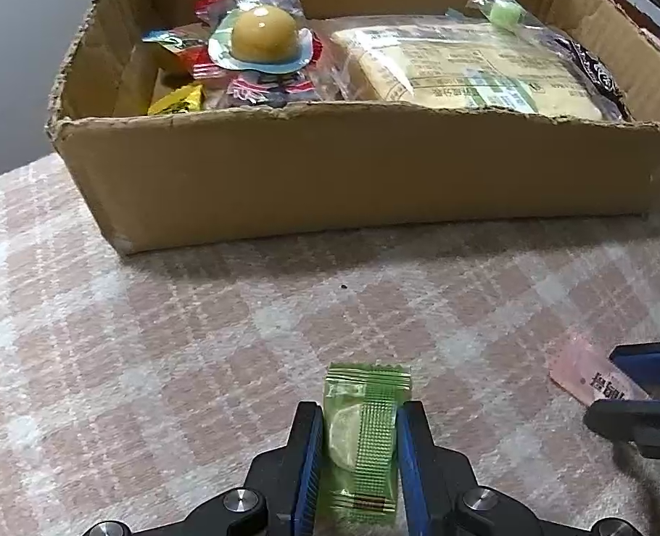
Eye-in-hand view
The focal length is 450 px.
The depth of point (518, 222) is 0.173 m.
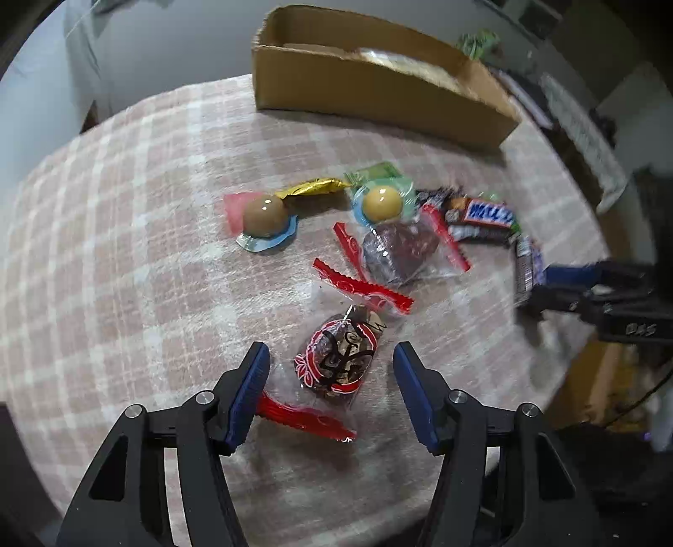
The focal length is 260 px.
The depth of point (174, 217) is 0.142 m.
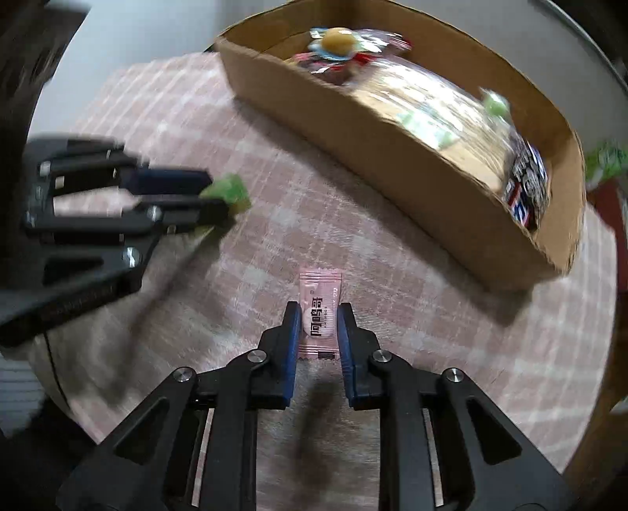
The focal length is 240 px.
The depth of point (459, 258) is 0.117 m.
